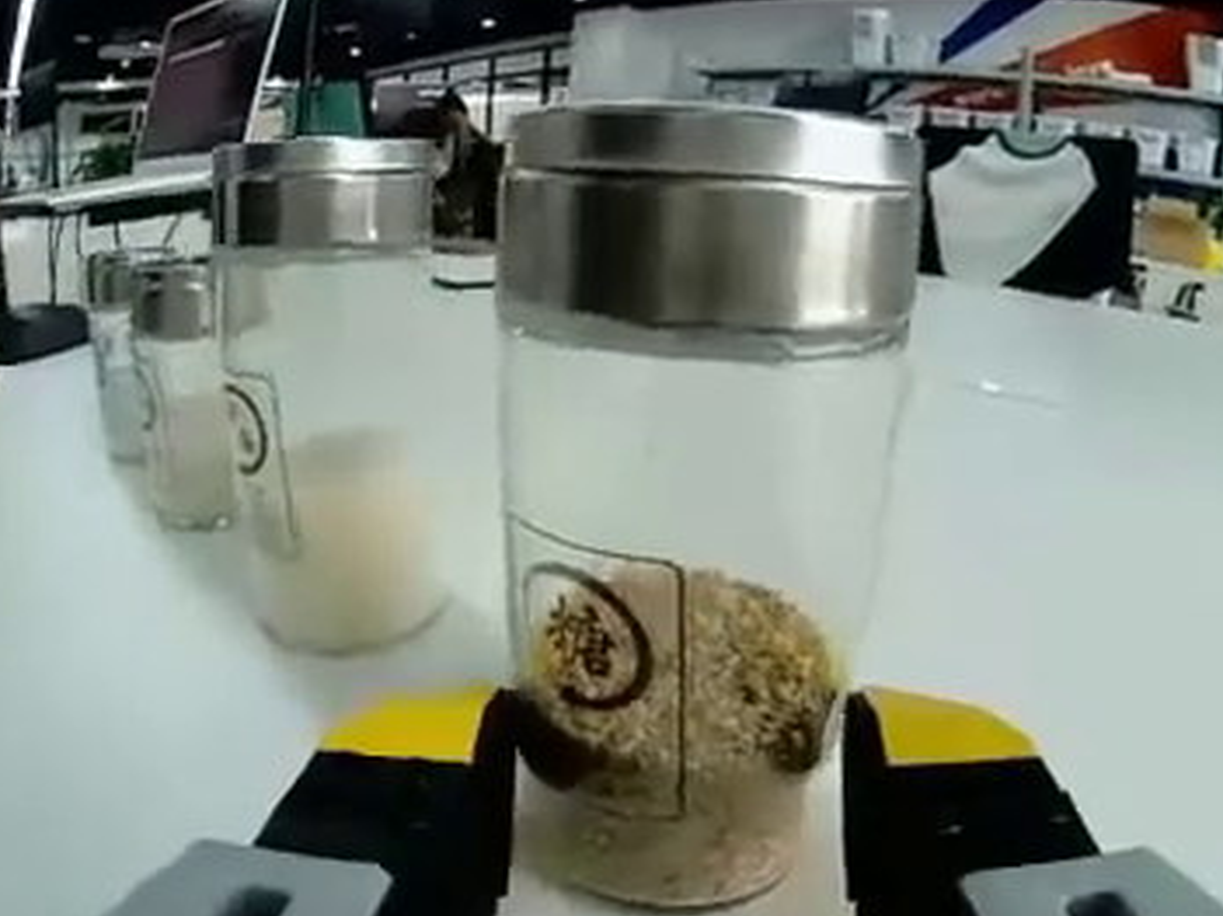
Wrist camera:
For a two-finger grasp, how wide is the brown-seed jar at (x=691, y=506)? (Unit: cm) Answer: approximately 4.9cm
What's the range from the camera to the brown-seed jar at (x=691, y=506)? (Unit: cm) Answer: approximately 8.3cm
